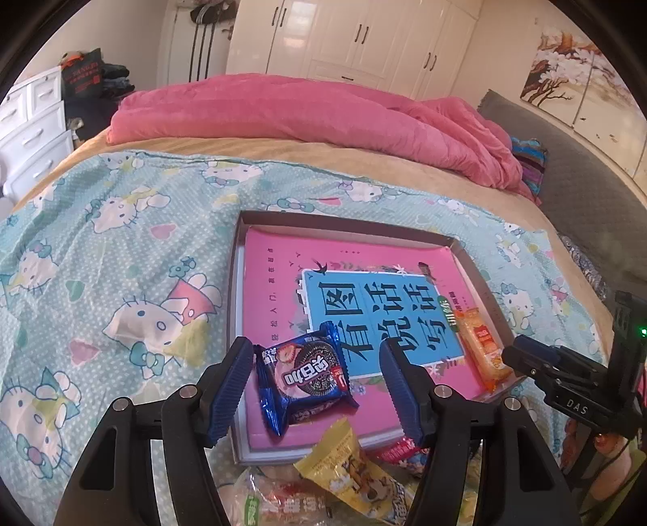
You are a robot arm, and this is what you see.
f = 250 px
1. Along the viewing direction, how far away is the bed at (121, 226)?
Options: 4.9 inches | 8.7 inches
8.7 inches
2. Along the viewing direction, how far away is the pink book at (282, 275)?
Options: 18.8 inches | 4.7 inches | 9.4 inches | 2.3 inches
9.4 inches
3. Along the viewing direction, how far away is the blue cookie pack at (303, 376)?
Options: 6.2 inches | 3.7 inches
6.2 inches
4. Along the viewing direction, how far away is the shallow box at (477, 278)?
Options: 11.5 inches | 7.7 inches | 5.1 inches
11.5 inches
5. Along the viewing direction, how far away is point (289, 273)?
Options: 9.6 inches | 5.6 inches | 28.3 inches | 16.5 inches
9.6 inches
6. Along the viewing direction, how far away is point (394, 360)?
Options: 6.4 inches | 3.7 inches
3.7 inches
